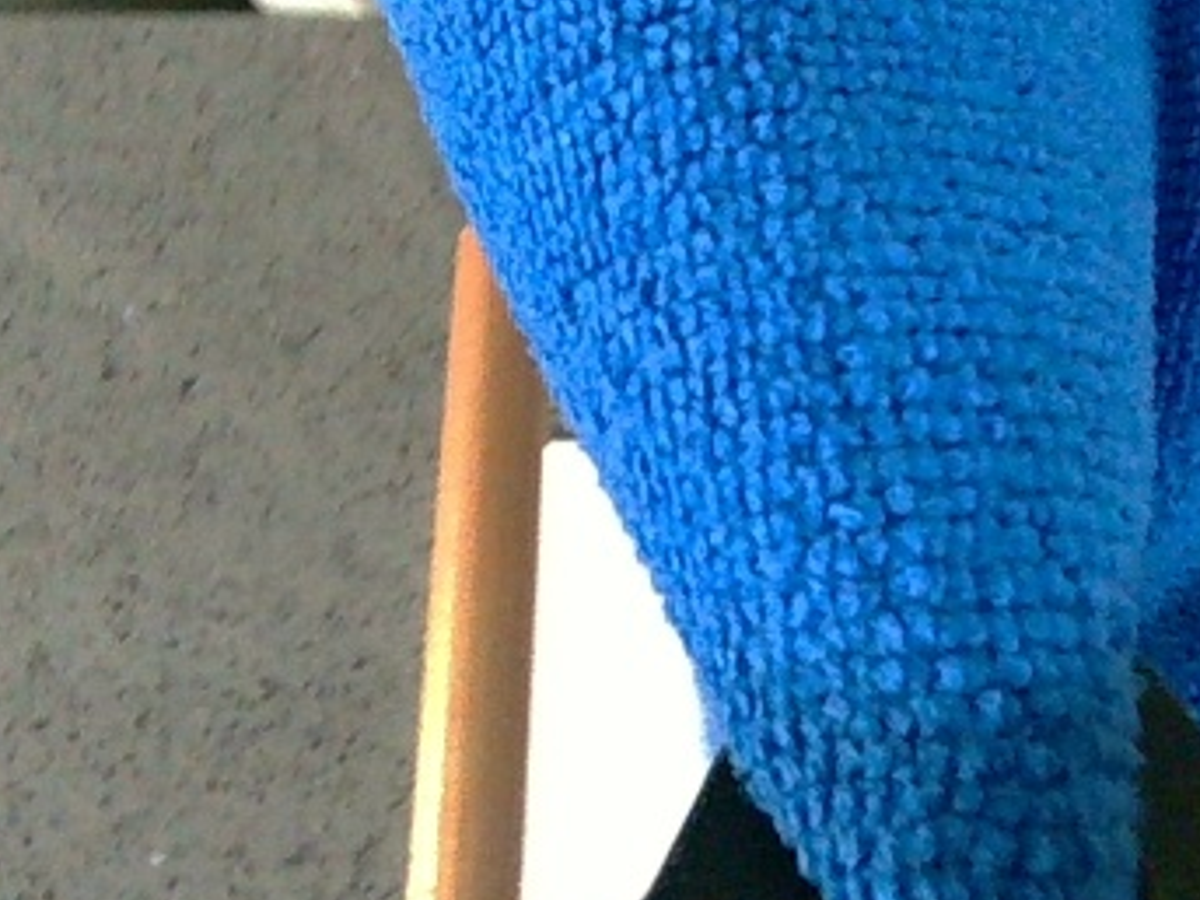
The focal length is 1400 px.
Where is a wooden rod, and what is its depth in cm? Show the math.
Location: (474, 663)
Opposite edges: (425, 671), (529, 678)
Span in the image = sqrt((529 - 425)**2 + (678 - 671)**2) = 104 px
Real span ~ 1.3 cm
Depth = focal length * real span / span in the image = 1400 * 1.3 / 104 = 17.5 cm
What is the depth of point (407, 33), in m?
0.10
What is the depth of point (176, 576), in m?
0.32
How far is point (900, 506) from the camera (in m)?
0.07
